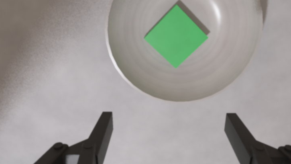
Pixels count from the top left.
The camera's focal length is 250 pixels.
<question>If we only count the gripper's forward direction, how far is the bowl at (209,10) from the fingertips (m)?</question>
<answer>0.170</answer>
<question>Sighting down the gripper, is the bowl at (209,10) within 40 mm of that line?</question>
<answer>Nope.</answer>
